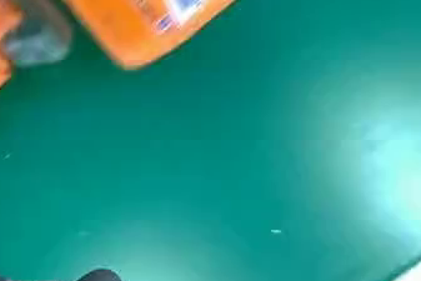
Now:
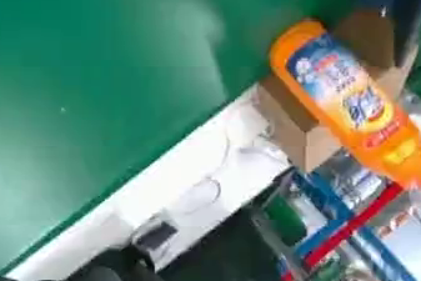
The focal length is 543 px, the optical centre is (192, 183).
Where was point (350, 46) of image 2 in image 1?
out of view
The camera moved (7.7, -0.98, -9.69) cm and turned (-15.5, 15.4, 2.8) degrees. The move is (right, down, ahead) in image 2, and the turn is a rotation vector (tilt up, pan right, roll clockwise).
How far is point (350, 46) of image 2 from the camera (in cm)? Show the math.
Match in image 1: out of view, so can't triangulate
Estimated depth ~ 79.4 cm
